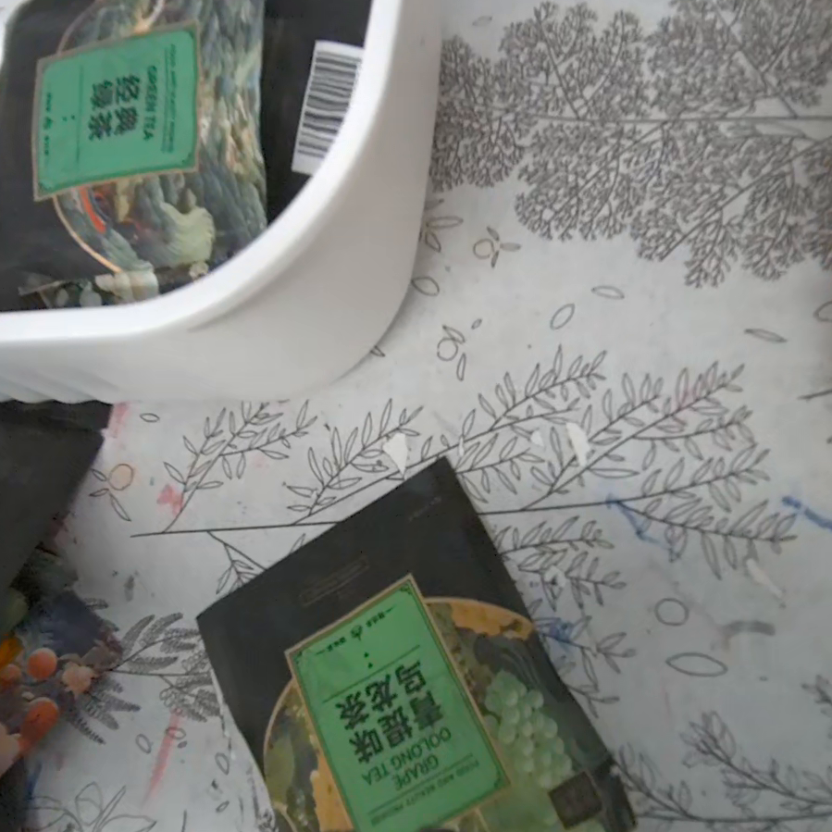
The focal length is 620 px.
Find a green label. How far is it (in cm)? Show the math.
Location: (396, 720)
Opposite edges: (325, 752), (461, 686)
Size in pixels = √((461 - 325)² + (752 - 686)²) = 151 px
Physical size ≈ 3.5 cm
Distance = focal length × physical size / size in pixels = 620 × 3.5 / 151 = 14.4 cm
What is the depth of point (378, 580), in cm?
15.7
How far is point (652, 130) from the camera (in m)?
0.164
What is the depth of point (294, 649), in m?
0.158
